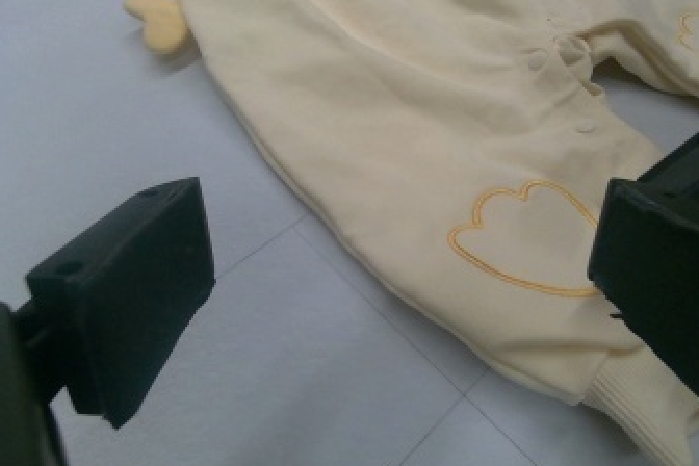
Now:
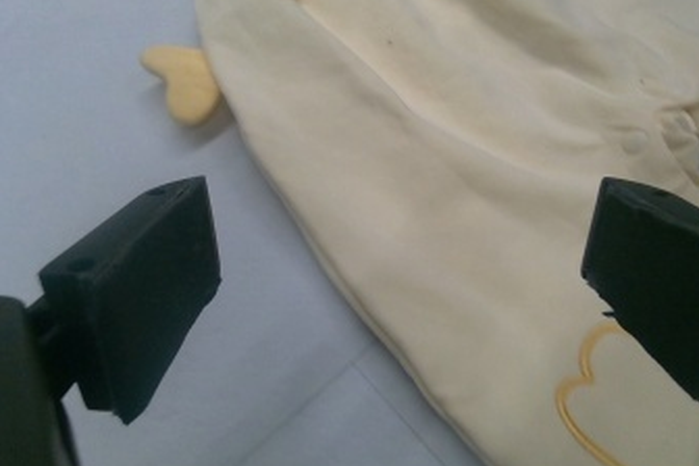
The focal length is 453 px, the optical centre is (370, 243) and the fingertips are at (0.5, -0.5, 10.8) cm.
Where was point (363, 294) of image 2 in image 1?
[292, 169]
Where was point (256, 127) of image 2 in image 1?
[217, 55]
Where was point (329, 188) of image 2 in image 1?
[274, 96]
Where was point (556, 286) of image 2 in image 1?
[460, 164]
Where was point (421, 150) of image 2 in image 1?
[354, 64]
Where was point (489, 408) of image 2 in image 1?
[388, 241]
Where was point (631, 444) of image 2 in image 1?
[506, 263]
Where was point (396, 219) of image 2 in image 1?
[329, 119]
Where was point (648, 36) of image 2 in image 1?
out of view
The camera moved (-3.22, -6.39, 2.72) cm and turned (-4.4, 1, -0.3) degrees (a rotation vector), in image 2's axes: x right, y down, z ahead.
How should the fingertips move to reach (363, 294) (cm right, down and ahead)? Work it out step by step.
Same point in image 1: (292, 169)
Lens distortion: small
Without the rotation = (292, 169) rotated by (4.4, -1, 0.3) degrees = (283, 132)
Shift in y = 132 - 294 = -162 px
Pixels from centre = 132 - 243 = -111 px
Depth = (focal length * move down - pixels from centre * move ahead) / shift = (453 * (-6.39) - (-111) * 2.72) / (-162) = (-2894.67 - (-301.92)) / (-162) = -2592.75 / (-162) = 16.0 cm
Right of the camera = (x - centre x) * depth / focal length = (363 - 370) * 16.0 / 453 = -0.2 cm
Down from the camera = (y - centre y) * depth / focal length = (294 - 243) * 16.0 / 453 = 1.8 cm
From the fingertips = (right, down, depth) - fingertips = (-0.2, 1.8, 16.0) - (0.5, -0.5, 10.8) = (-0.7, 2.3, 5.2) cm
Between the fingers? no
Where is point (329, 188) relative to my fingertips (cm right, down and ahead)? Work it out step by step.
Same point in image 1: (274, 96)
Lens distortion: small
Without the rotation = (274, 96) rotated by (4.4, -1, 0.3) degrees = (264, 55)
Shift in y = 55 - 188 = -133 px
Pixels from centre = 55 - 243 = -188 px
Depth = (focal length * move down - pixels from centre * move ahead) / shift = (453 * (-6.39) - (-188) * 2.72) / (-133) = (-2894.67 - (-511.36)) / (-133) = -2383.31 / (-133) = 17.9 cm
Right of the camera = (x - centre x) * depth / focal length = (329 - 370) * 17.9 / 453 = -1.6 cm
Down from the camera = (y - centre y) * depth / focal length = (188 - 243) * 17.9 / 453 = -2.2 cm
From the fingertips = (right, down, depth) - fingertips = (-1.6, -2.2, 17.9) - (0.5, -0.5, 10.8) = (-2.1, -1.7, 7.1) cm
Between the fingers? no
